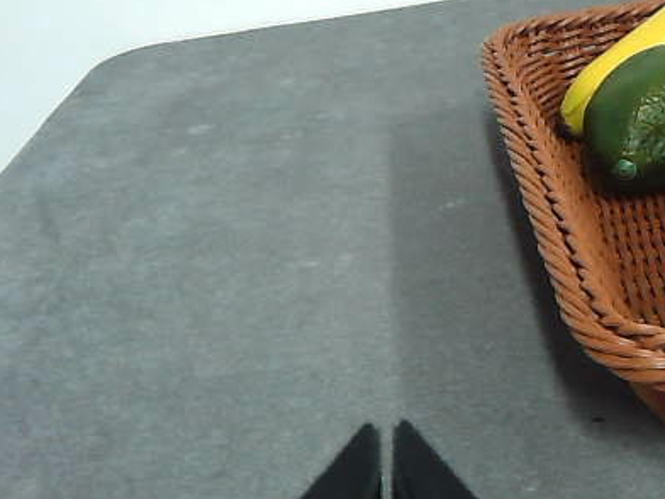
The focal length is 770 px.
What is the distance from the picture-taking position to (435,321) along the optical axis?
1.069 feet

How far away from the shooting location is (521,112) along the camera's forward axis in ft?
1.090

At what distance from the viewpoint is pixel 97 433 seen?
1.008 feet

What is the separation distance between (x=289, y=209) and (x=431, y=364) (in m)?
0.156

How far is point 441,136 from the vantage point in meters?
0.471

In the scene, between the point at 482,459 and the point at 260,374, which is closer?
the point at 482,459

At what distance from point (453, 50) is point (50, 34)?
1.245ft

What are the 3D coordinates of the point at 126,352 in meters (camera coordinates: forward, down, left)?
(0.347, 0.045, 0.090)

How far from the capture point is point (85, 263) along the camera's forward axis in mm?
418

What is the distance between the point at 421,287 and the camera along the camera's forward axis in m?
0.347

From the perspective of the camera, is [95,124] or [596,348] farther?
[95,124]

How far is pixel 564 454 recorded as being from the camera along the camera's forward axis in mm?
255

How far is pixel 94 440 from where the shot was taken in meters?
0.305

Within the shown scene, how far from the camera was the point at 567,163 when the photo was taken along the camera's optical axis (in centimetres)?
38.1

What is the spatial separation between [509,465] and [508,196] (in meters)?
0.177

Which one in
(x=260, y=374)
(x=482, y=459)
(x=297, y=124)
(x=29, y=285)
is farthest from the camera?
(x=297, y=124)

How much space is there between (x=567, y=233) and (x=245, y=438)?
5.49 inches

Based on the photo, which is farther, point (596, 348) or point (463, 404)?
point (463, 404)

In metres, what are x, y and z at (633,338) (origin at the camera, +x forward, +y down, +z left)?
(0.206, 0.024, -0.082)

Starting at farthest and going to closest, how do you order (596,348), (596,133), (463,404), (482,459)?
(596,133) → (463,404) → (482,459) → (596,348)

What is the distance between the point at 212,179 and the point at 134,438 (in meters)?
0.210

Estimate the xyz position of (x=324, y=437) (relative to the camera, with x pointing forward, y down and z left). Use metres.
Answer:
(0.283, 0.069, 0.003)

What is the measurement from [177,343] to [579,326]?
0.627ft
